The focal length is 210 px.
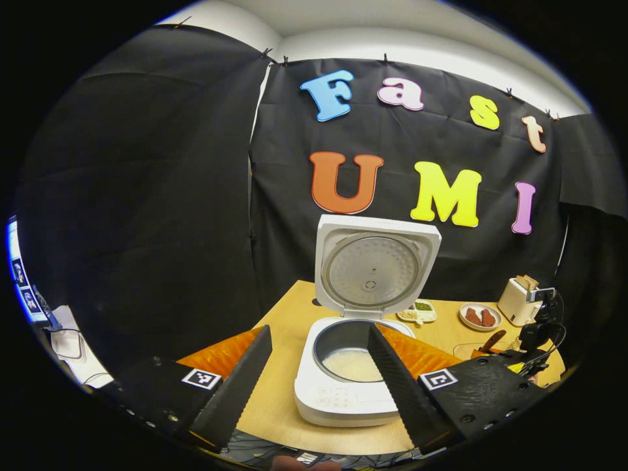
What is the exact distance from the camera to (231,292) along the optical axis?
899mm

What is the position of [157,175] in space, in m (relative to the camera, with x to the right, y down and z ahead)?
(-0.528, -0.228, 0.530)

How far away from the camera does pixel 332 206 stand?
2.922ft

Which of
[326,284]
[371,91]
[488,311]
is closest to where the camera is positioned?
[326,284]

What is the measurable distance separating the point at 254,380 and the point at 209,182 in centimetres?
81.3

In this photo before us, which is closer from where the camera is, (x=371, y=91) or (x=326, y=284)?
(x=326, y=284)

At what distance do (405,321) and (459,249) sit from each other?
0.470m

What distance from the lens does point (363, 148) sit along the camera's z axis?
81.9 centimetres

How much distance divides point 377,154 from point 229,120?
2.188ft

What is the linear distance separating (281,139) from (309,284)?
0.758 m

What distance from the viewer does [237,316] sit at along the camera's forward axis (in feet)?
3.072

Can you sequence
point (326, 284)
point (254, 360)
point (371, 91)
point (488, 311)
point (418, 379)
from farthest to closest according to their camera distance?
point (371, 91), point (488, 311), point (326, 284), point (254, 360), point (418, 379)

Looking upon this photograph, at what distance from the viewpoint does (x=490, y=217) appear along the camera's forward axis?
2.325 ft

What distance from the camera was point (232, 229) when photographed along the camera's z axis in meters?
0.875

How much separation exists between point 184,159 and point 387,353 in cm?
82.1

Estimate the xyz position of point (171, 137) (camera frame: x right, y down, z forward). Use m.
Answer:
(-0.506, -0.386, 0.523)

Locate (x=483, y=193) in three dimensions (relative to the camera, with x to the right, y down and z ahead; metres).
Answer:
(0.768, -0.223, 0.709)

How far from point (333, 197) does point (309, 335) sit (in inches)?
26.31

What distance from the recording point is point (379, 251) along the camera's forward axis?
0.361m

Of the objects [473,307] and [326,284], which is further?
[473,307]

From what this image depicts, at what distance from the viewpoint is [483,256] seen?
0.743m

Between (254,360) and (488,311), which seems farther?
(488,311)

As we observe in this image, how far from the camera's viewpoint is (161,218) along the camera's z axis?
22.74 inches
